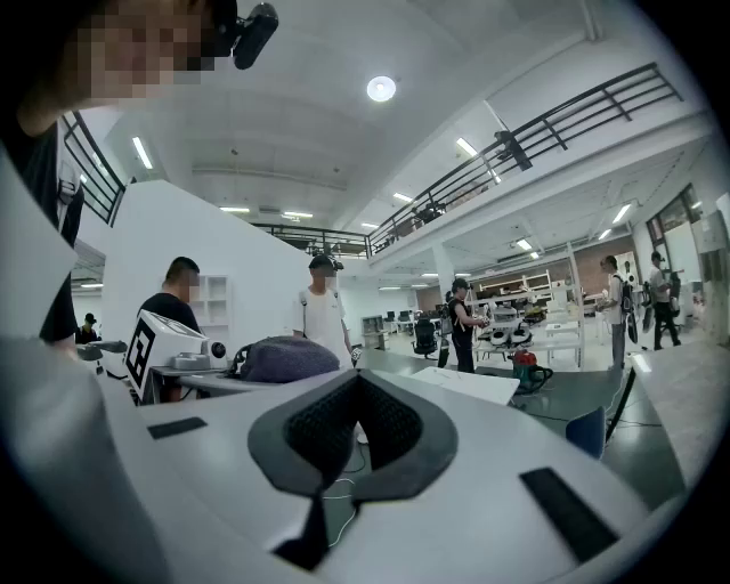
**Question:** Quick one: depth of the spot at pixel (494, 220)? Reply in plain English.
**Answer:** The depth is 2.30 meters.

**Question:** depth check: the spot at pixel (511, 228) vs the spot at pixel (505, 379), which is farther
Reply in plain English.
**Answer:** The spot at pixel (511, 228) is farther.

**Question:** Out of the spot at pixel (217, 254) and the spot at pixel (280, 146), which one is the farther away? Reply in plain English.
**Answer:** It would be the spot at pixel (280, 146).

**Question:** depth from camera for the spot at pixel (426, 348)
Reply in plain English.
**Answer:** About 4.19 meters.

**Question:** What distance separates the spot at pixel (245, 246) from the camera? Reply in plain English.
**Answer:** Estimated at 2.26 meters.

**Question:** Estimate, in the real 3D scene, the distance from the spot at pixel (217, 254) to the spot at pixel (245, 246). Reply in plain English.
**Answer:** Somewhere around 0.45 meters.

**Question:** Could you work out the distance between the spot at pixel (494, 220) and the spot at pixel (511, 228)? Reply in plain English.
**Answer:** Best guess: 1.51 meters.

